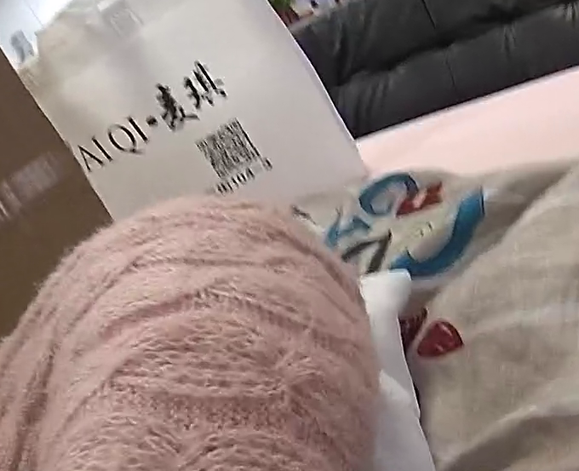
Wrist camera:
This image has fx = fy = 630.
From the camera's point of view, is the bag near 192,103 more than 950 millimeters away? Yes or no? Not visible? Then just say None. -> no
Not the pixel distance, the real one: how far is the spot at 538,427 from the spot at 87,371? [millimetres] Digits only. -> 123
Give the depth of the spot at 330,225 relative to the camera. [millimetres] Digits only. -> 381
